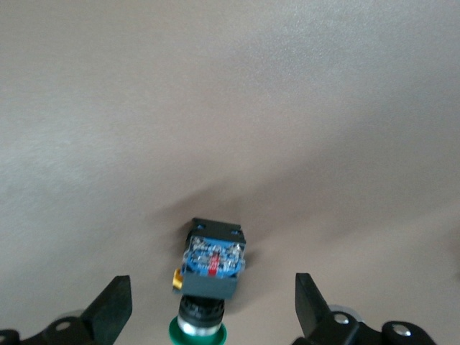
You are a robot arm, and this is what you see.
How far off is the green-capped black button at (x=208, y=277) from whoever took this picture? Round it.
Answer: Looks like 16 centimeters.
